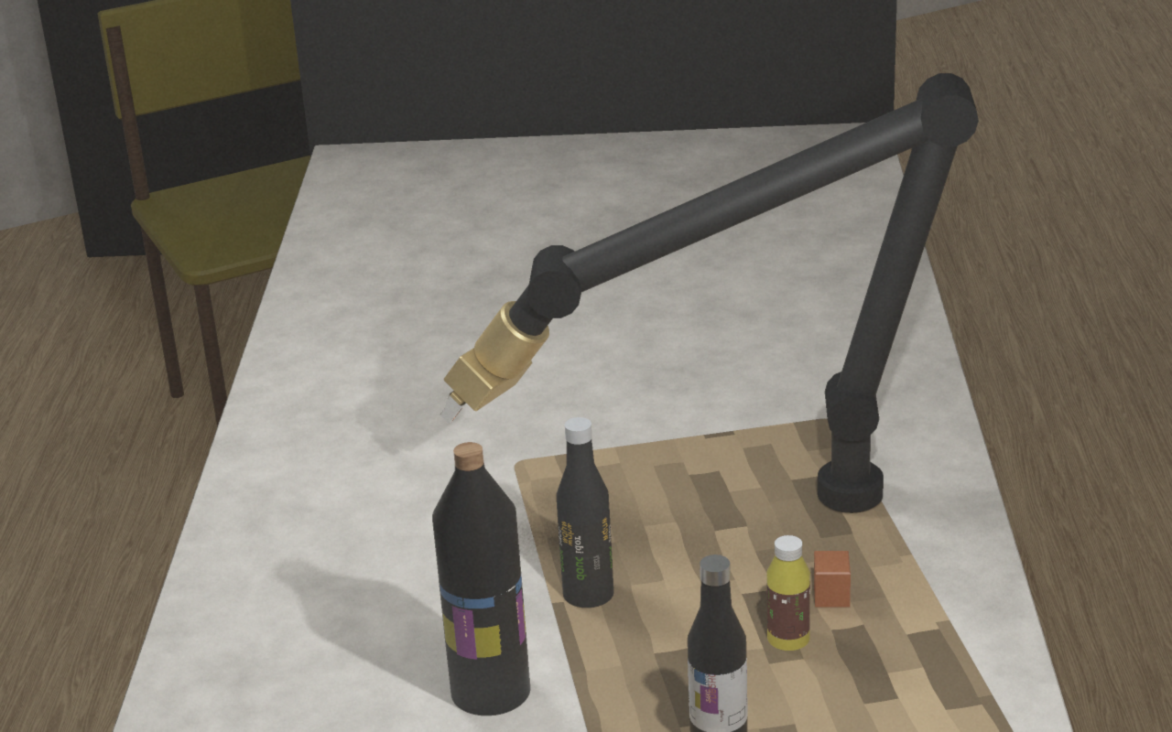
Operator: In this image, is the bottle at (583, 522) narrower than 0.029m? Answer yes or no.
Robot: No.
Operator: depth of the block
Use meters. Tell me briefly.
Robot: 2.3m.
